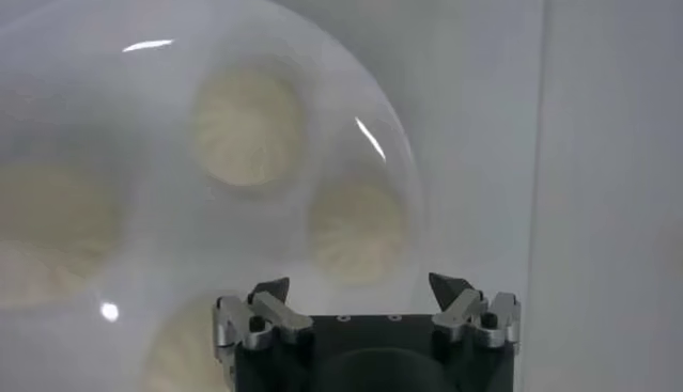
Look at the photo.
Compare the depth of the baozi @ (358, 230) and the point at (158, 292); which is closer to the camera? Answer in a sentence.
Checking the baozi @ (358, 230) against the point at (158, 292), the one with less depth is the point at (158, 292).
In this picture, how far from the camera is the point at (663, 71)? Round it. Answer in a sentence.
The distance between the lens and the point at (663, 71) is 49 cm.
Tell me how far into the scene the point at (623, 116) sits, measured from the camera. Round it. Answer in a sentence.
Seen from the camera, the point at (623, 116) lies at a depth of 45 cm.
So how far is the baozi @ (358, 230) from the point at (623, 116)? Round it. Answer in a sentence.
The actual distance between the baozi @ (358, 230) and the point at (623, 116) is close to 41 cm.
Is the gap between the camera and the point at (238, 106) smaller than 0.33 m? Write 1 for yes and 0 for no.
1
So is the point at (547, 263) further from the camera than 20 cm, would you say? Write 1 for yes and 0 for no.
1
